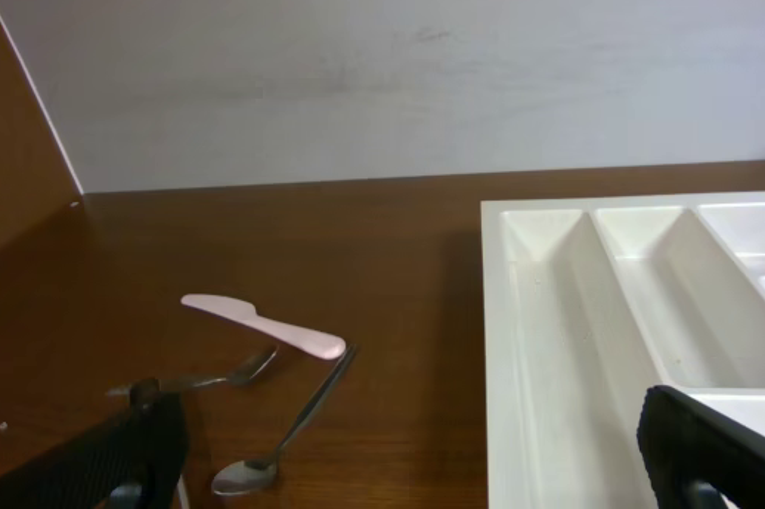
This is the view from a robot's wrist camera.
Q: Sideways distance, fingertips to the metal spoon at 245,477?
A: 95 millimeters to the left, more or less.
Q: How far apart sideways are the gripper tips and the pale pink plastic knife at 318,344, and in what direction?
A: It's 74 millimeters to the left.
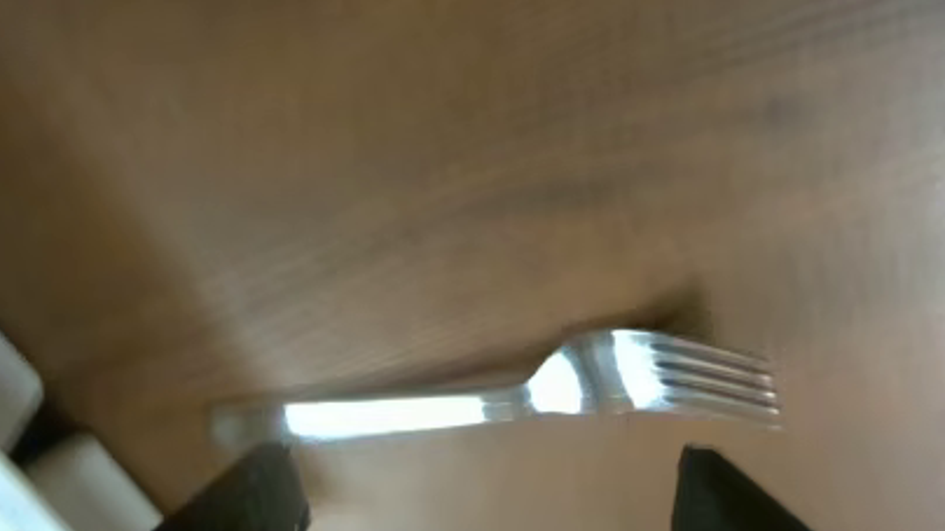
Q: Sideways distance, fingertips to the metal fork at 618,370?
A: 40 millimeters to the right, more or less.
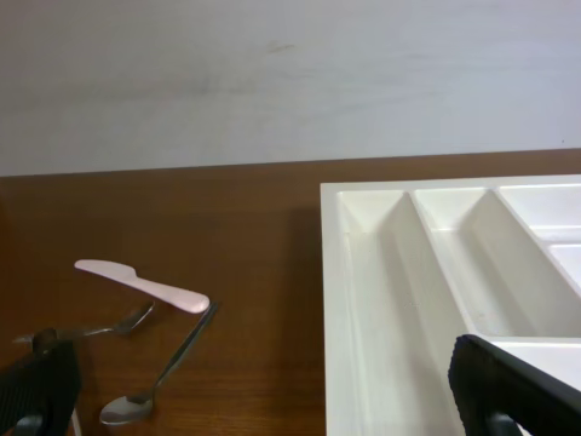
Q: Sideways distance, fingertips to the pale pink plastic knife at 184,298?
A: 77 millimeters to the left, more or less.
